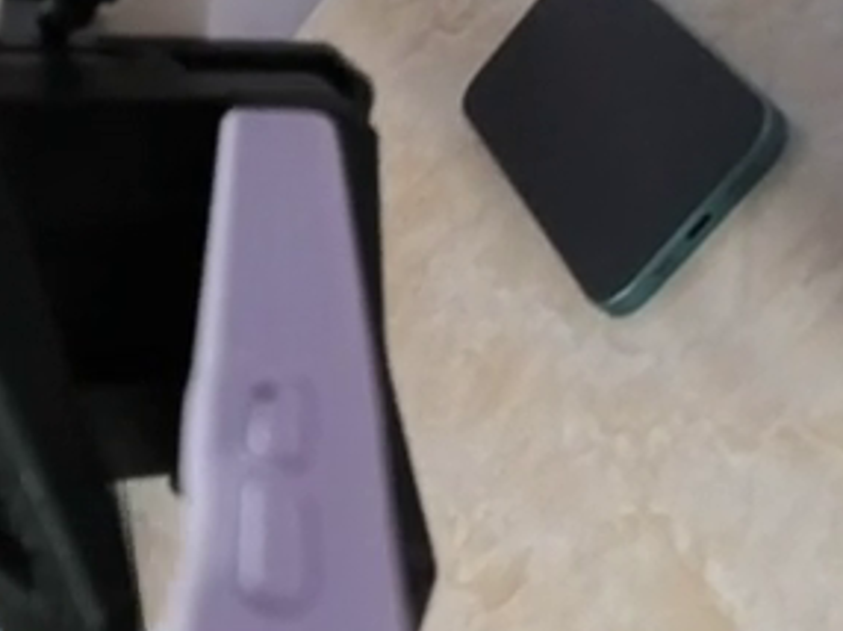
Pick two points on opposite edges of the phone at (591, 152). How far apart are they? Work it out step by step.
Actual span ≈ 7.0 cm
Opposite edges: (534, 217), (695, 37)
Apparent span = √((695 - 534)² + (217 - 37)²) = 241 px
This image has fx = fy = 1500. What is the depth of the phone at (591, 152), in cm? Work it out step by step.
Depth = focal length · actual span / apparent span = 1500 · 7.0 / 241 = 43.6 cm
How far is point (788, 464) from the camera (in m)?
0.32
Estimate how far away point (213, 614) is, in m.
0.07
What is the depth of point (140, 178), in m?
0.21
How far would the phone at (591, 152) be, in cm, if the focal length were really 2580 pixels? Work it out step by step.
Depth = focal length · actual span / apparent span = 2580 · 7.0 / 241 = 74.9 cm
